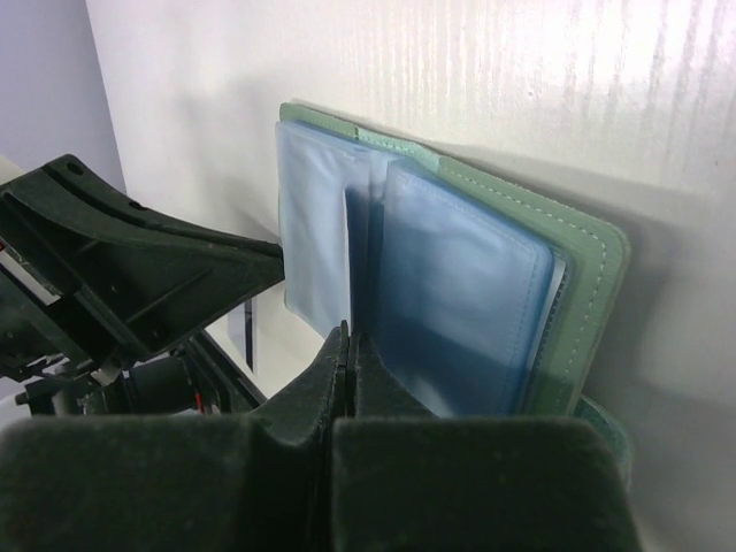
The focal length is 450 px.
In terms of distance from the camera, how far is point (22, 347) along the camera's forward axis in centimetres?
22.0

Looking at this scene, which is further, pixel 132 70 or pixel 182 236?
pixel 132 70

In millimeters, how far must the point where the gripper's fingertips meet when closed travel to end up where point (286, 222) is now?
76

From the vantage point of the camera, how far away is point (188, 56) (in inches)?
11.54

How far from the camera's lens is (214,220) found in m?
0.327

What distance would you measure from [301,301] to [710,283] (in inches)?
6.18

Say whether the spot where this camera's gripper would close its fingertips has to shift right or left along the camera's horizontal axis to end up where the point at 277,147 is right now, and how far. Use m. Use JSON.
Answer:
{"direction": "left", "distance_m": 0.034}

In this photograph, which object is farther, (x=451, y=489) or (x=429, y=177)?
(x=429, y=177)

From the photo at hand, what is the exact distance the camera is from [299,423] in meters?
0.075

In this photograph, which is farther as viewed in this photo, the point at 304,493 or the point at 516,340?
the point at 516,340

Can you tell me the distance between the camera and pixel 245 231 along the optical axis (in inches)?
11.01

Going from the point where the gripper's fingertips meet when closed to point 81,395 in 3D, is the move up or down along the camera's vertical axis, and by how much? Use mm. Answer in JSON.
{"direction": "down", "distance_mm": 88}

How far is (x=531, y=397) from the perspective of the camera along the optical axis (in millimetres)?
112

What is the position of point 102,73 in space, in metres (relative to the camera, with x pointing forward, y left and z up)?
(0.561, 0.337, 0.258)

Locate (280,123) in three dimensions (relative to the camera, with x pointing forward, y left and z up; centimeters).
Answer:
(18.8, 3.8, 6.5)

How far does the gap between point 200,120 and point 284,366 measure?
0.567ft

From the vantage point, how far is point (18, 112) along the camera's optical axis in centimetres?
57.6

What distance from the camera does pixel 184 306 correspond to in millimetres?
221

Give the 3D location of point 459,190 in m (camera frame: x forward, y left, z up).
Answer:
(0.121, -0.024, 0.024)

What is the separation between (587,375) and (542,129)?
60 mm

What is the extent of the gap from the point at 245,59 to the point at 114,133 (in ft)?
1.726

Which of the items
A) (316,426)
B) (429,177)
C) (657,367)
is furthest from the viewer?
(429,177)

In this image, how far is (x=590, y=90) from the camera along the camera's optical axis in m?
0.094

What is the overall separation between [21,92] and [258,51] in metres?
0.549

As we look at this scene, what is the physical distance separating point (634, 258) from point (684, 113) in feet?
0.095

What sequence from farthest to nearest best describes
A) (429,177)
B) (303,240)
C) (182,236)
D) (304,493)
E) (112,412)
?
(112,412) > (182,236) > (303,240) > (429,177) > (304,493)

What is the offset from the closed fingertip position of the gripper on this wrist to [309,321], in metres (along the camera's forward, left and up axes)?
(0.057, 0.022, 0.000)
